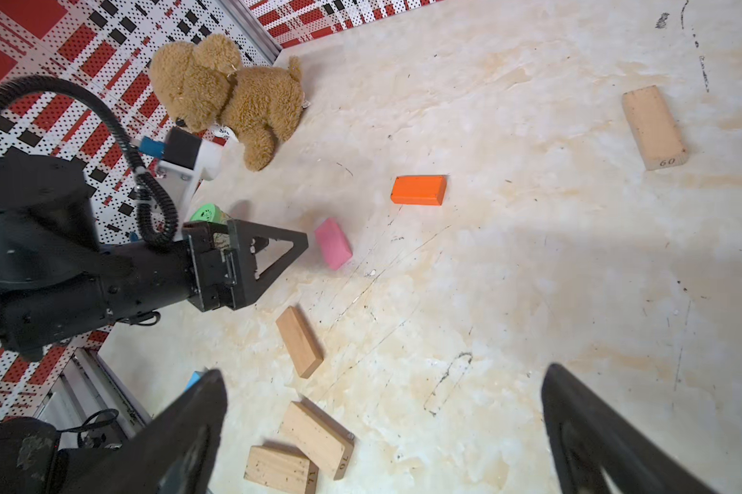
| the orange block at column 417, row 190 from gripper fingertips | 28.1 centimetres |
| forward TCP travel left to the pink block at column 331, row 238 | 28.2 centimetres |
| gripper lateral delta to the pink block at column 331, row 238 | 6.0 centimetres left |
